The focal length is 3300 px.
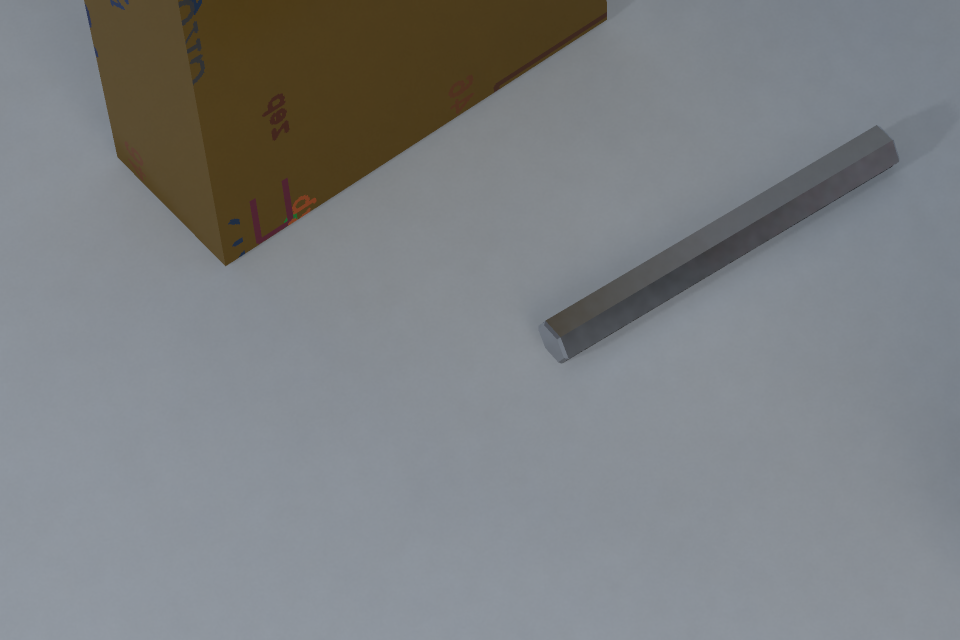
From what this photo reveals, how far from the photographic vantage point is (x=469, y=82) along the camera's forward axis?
0.65 metres

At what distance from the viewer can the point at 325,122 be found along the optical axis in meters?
0.62

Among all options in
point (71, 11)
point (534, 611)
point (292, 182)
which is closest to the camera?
point (534, 611)

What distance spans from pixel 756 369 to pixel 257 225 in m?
0.10

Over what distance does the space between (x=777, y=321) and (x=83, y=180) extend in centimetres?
13.9

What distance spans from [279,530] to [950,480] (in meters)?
0.12

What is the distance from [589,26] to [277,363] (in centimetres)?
10.0

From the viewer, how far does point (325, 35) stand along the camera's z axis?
23.83 inches

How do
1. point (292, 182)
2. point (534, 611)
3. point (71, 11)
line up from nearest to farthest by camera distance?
point (534, 611) → point (292, 182) → point (71, 11)

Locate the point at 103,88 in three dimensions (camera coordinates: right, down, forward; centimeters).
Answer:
(-7.2, -4.4, 63.2)

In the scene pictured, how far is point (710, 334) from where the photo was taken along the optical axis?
616 millimetres

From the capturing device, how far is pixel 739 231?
2.035 feet

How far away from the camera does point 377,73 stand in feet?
2.05

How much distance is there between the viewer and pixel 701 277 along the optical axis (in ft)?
2.03

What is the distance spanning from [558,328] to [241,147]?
67 millimetres

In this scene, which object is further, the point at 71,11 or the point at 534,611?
the point at 71,11

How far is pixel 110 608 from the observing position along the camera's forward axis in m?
0.59

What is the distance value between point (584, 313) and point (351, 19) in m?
0.07

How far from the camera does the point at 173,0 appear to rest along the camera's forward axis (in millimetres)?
573

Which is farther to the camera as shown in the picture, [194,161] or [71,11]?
[71,11]

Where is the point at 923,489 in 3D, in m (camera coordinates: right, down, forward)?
(0.080, 0.030, 0.593)

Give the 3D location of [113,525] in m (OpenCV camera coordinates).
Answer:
(-0.066, 0.037, 0.597)
